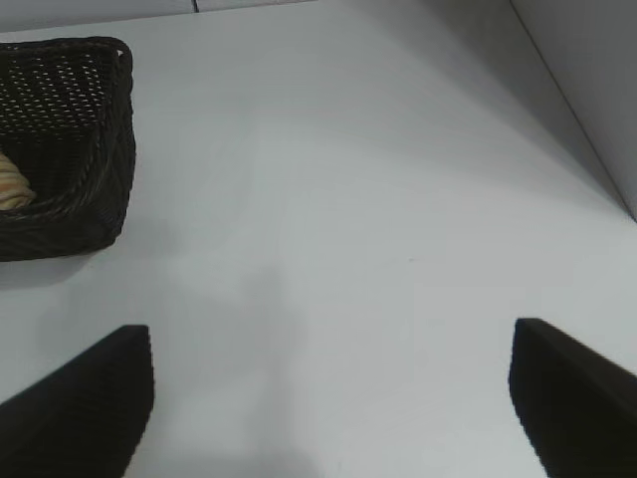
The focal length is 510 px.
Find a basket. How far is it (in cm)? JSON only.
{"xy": [67, 136], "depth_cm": 50.3}
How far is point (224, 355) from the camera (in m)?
0.362
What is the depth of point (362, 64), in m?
0.598
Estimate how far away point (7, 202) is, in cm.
40.9
